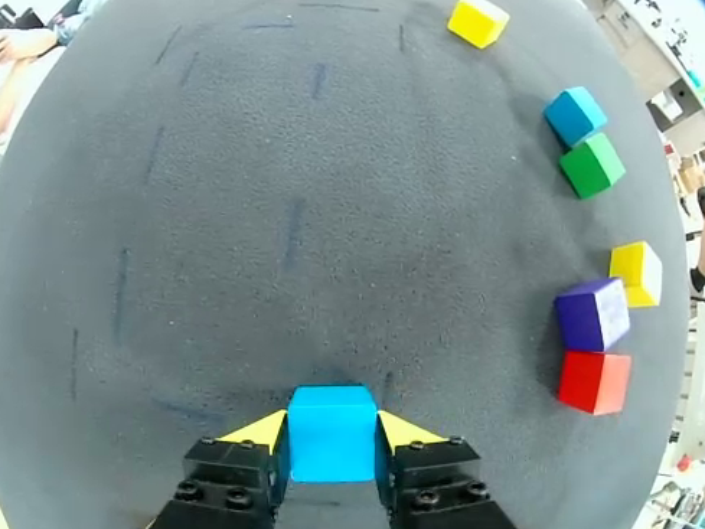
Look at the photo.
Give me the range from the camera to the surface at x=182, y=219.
4.9 inches
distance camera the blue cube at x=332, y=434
3.6 inches
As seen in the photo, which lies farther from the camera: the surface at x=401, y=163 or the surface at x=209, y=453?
the surface at x=401, y=163
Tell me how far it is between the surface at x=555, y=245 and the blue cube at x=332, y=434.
5.9 inches
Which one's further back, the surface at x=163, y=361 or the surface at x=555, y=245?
the surface at x=555, y=245
